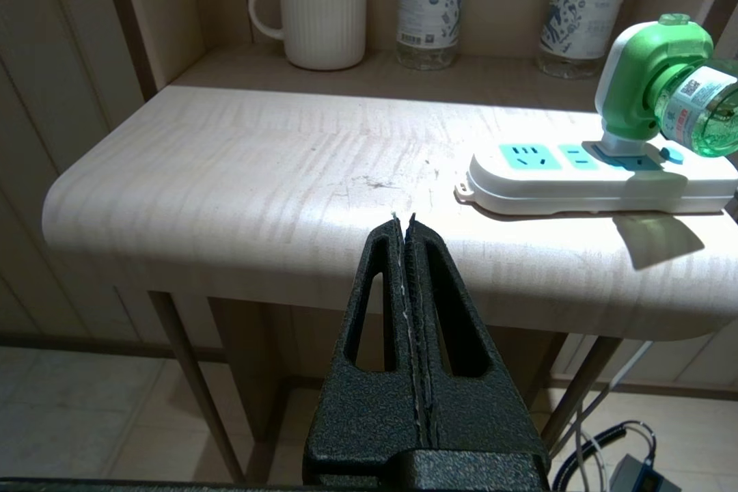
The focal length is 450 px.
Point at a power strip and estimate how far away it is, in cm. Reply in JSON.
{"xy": [528, 178], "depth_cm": 27.3}
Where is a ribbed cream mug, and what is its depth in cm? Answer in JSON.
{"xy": [322, 33], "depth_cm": 45.8}
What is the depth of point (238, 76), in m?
0.476
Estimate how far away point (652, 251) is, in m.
0.272
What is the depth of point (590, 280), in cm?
27.0
